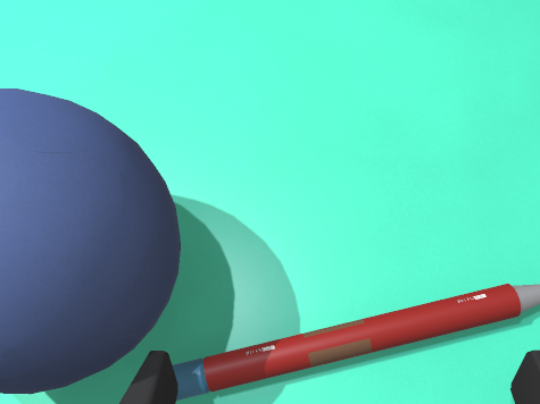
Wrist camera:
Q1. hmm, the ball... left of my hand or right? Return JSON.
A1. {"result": "left"}

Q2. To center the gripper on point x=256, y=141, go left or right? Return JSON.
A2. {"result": "left"}

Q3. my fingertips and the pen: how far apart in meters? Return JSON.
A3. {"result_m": 0.013}

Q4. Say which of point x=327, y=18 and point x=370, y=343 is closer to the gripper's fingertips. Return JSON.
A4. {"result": "point x=370, y=343"}

